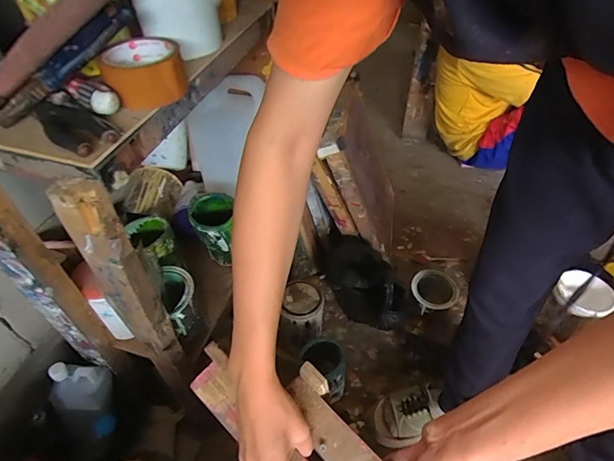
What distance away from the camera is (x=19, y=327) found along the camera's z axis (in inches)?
28.51

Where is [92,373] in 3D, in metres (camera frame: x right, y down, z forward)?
(-0.384, 0.255, 0.698)

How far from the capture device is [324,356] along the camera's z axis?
0.83m

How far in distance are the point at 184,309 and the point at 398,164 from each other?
1083 millimetres

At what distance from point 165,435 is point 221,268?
0.36 meters

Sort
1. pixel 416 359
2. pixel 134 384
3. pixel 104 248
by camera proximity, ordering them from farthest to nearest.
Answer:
1. pixel 416 359
2. pixel 134 384
3. pixel 104 248

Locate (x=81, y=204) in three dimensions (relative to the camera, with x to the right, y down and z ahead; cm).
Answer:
(-23.4, -2.7, 40.5)

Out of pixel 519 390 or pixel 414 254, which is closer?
pixel 519 390

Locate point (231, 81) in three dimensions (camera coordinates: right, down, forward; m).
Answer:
(-0.151, -0.296, 0.775)

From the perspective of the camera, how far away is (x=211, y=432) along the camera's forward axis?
817 millimetres

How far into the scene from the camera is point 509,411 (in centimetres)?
28.6

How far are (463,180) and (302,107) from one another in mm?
1294

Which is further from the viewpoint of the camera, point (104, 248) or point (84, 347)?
point (84, 347)

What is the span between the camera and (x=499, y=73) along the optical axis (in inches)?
46.26

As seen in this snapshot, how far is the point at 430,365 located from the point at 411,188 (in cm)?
69.0

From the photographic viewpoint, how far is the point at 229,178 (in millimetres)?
946

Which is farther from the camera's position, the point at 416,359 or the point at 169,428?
the point at 416,359

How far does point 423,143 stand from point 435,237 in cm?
53.5

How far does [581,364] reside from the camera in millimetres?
266

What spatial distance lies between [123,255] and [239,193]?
21.3 cm

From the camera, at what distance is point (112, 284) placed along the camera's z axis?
0.49m

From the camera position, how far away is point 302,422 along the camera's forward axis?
0.36m

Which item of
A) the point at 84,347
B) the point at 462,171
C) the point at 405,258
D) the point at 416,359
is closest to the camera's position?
the point at 84,347
